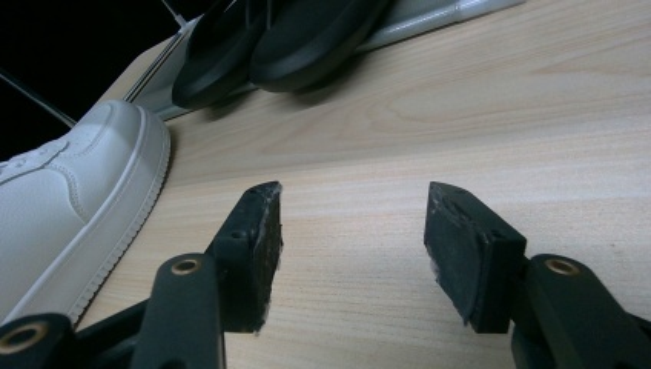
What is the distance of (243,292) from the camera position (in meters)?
0.072

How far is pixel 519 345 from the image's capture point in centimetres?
6.6

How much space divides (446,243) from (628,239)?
0.195ft

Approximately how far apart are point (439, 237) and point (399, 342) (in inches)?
1.78

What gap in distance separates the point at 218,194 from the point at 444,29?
17.7cm

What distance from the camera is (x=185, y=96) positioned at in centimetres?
26.6

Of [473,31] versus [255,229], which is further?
[473,31]

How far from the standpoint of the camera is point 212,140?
0.272 m

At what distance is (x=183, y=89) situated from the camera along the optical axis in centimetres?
26.6

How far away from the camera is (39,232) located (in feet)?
0.652

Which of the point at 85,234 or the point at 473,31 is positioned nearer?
the point at 473,31

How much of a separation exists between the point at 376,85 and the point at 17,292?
23.9 centimetres

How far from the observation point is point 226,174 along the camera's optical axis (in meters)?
0.230

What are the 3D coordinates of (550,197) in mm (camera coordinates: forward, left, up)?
(116, -79, -5)

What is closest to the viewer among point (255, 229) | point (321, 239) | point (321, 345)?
point (255, 229)

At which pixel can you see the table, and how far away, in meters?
[461,116], 0.157 meters

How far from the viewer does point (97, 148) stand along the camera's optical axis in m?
0.241

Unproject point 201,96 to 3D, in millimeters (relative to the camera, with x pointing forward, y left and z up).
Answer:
(260, 96, 69)
